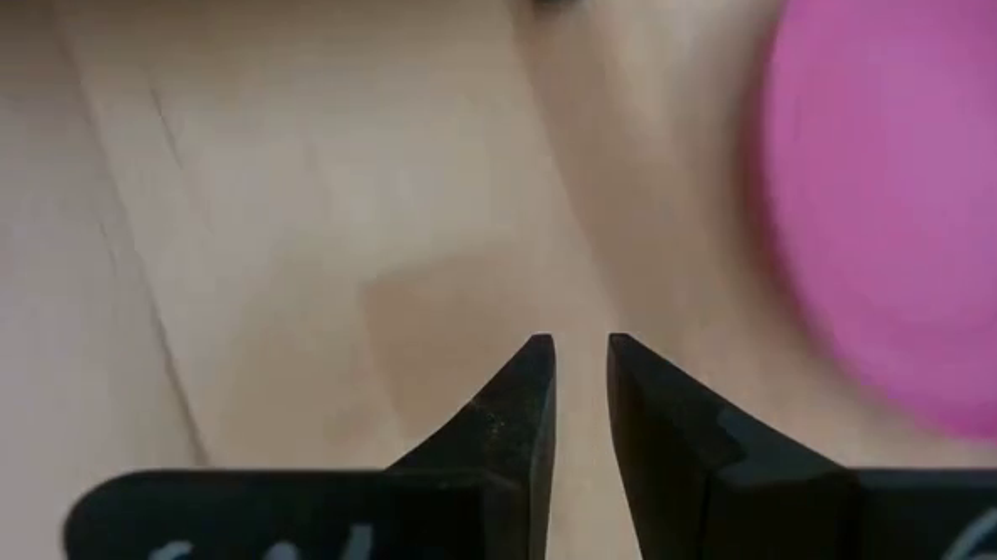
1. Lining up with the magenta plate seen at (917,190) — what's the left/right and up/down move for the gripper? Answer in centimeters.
Move the gripper 14.2 centimeters right and 0.6 centimeters up.
